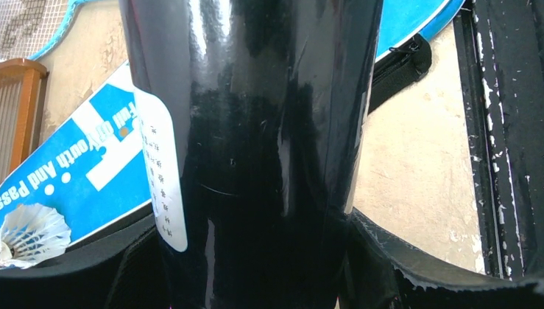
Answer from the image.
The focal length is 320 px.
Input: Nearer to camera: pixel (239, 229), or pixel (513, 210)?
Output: pixel (239, 229)
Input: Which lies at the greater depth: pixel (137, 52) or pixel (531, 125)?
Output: pixel (531, 125)
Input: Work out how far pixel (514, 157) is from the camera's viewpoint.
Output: ~0.231 m
